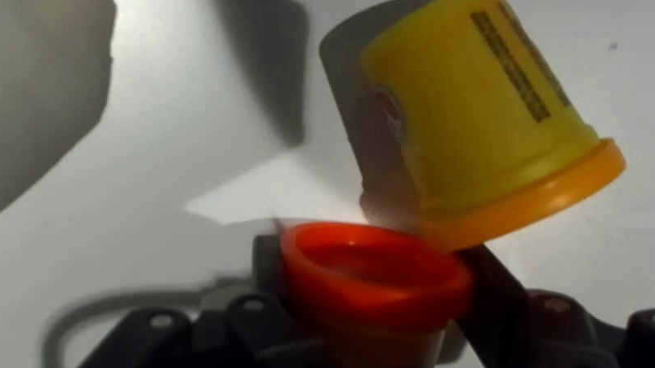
Find the distance between the point at <158, 237> and the point at <158, 32>. (in centimetres) Answer in JSON. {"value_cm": 6.2}
What's the z-distance of the point at <6, 231> from the camera? (in centimetres) Answer in JSON. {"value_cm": 17.3}
Give me the depth of the point at <223, 232>. (in centimetres) Answer in JSON. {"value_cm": 18.0}
Need depth of the point at <273, 101> from the camera. (in centimetres) Answer in JSON. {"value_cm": 17.8}
